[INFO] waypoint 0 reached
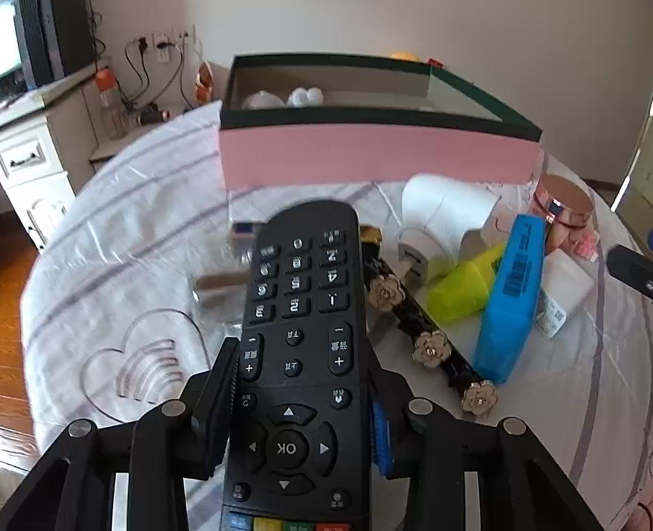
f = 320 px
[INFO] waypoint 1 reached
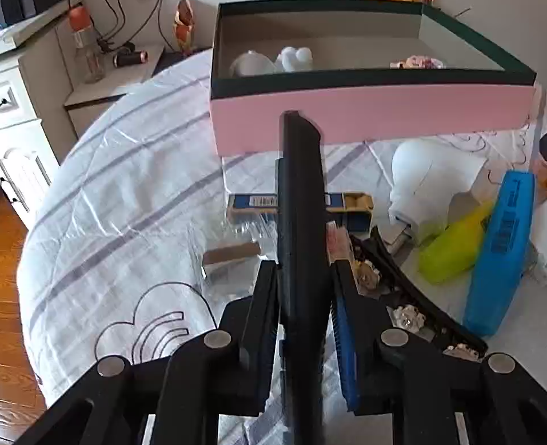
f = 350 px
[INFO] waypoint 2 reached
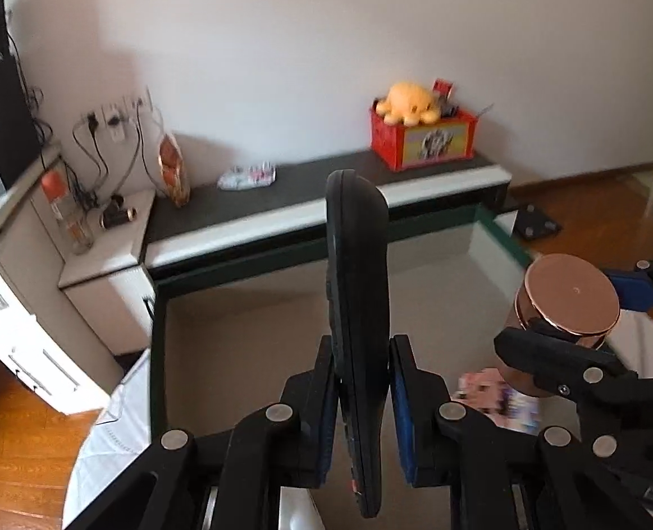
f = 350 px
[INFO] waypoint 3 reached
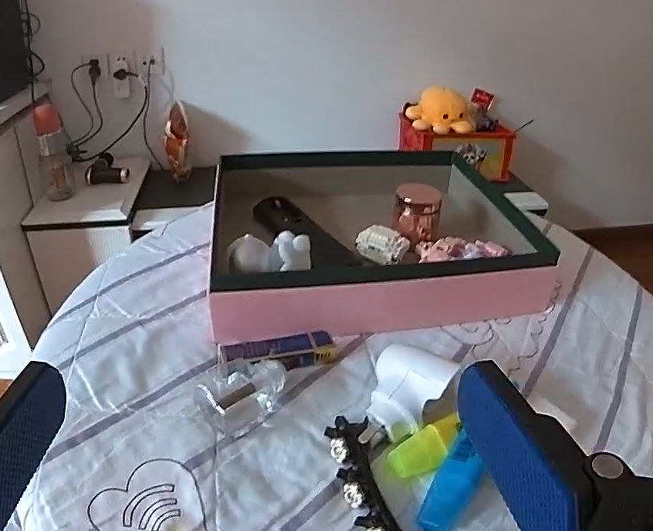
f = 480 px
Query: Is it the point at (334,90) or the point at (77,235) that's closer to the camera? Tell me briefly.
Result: Looks like the point at (77,235).
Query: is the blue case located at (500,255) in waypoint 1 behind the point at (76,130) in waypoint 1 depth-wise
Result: No
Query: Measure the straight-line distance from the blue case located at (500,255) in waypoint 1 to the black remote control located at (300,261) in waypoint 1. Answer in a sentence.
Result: I get 0.115 metres.
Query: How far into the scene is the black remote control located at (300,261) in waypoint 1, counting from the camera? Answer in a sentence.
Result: It's 0.103 metres away.
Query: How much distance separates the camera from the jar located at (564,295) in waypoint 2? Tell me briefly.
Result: 0.109 metres, roughly.
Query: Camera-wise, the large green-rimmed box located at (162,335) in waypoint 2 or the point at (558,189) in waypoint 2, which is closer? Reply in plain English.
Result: Should be the large green-rimmed box located at (162,335) in waypoint 2.
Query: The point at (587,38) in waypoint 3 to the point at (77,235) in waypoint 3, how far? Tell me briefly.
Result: Estimated: 1.825 metres.
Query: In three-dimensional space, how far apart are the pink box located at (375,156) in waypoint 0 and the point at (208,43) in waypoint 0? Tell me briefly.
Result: Roughly 1.191 metres.
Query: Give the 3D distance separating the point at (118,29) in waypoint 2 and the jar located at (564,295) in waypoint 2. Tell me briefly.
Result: Estimated: 1.193 metres.
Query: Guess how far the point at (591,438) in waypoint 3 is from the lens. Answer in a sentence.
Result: It's about 0.269 metres away.
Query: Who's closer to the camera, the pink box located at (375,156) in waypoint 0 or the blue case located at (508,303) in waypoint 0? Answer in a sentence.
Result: The closer one is the blue case.
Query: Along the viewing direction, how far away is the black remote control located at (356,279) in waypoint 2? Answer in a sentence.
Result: The camera is 0.077 metres from the black remote control located at (356,279) in waypoint 2.
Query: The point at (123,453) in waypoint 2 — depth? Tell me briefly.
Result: Approximately 0.194 metres.
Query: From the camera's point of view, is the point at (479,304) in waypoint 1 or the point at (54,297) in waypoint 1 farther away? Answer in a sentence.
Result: The point at (54,297) in waypoint 1 sits farther back.
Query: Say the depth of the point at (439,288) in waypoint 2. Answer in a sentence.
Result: The camera is 0.285 metres from the point at (439,288) in waypoint 2.
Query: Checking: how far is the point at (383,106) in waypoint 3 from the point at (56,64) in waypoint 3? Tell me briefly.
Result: roughly 1.039 metres
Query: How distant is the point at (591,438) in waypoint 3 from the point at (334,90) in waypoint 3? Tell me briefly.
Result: Roughly 1.306 metres.
